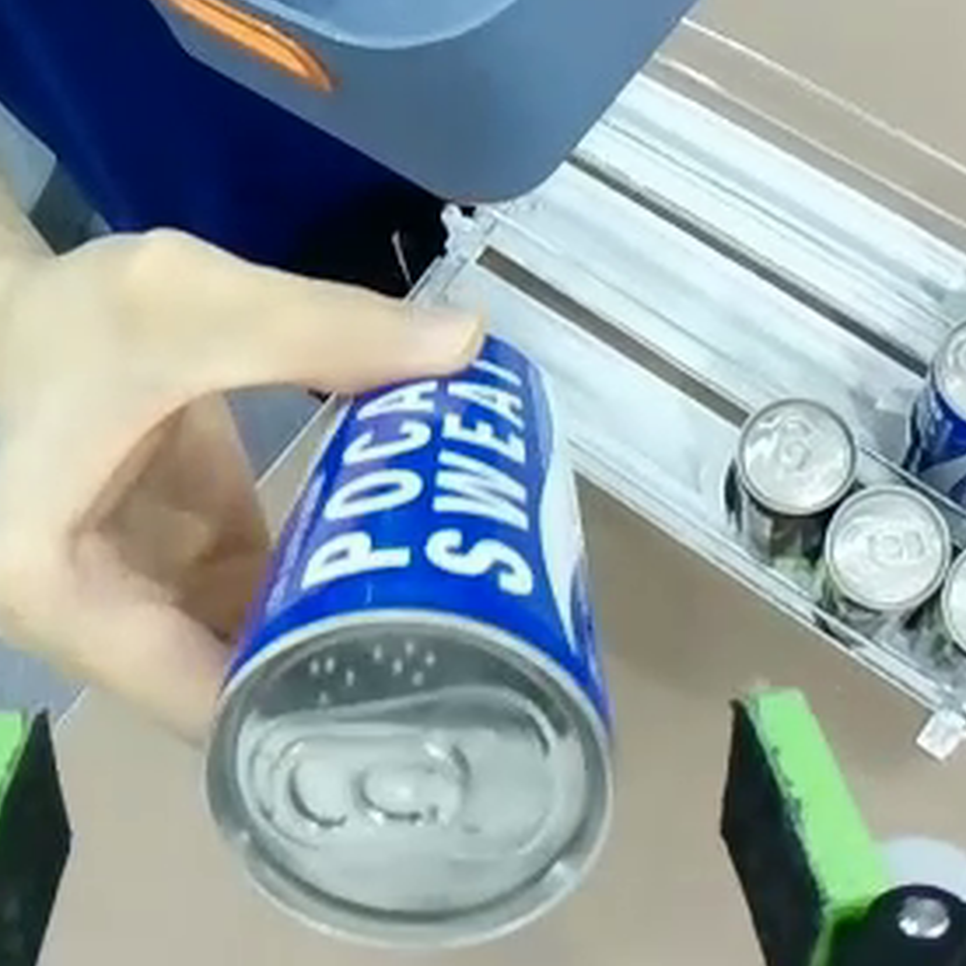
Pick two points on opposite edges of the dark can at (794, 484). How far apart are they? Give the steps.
Real span ≈ 4.6 cm
Opposite edges: (737, 459), (836, 503)
Span in pixels = √((836 − 737)² + (503 − 459)²) = 108 px
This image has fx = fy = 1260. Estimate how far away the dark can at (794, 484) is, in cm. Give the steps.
Depth = focal length × real span ÷ span in pixels = 1260 × 4.6 ÷ 108 = 53.7 cm
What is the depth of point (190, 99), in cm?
71.4
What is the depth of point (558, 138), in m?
0.38
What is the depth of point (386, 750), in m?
0.16
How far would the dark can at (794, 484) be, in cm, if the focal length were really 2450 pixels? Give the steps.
Depth = focal length × real span ÷ span in pixels = 2450 × 4.6 ÷ 108 = 104.4 cm
